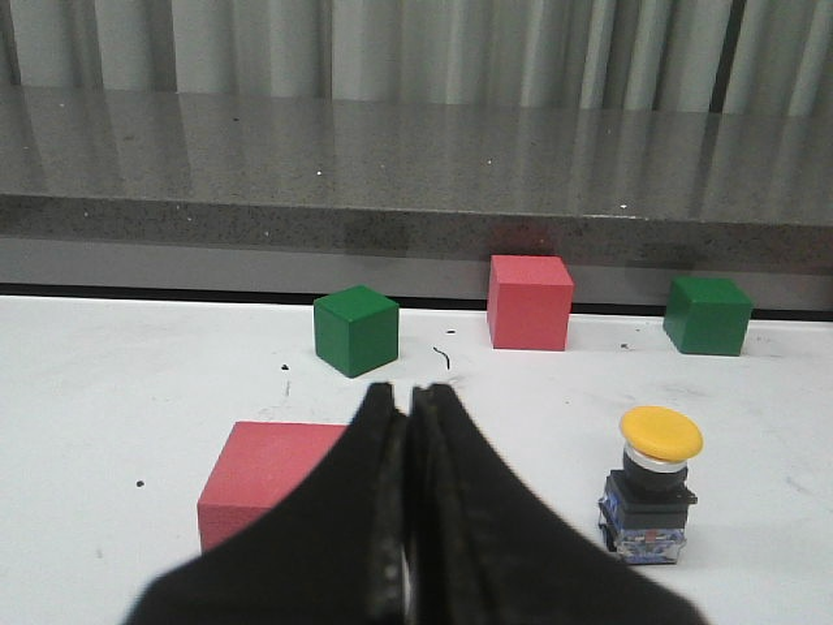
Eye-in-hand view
The real width of the red block @ 530,287 is roughly 7 cm.
Side to side, the width of the green cube @ 357,319 is about 6 cm.
Relative to the camera, the green cube @ 357,319 sits at a depth of 47 cm.
Seen from the camera, the glossy yellow-capped button lies at a depth of 31 cm.
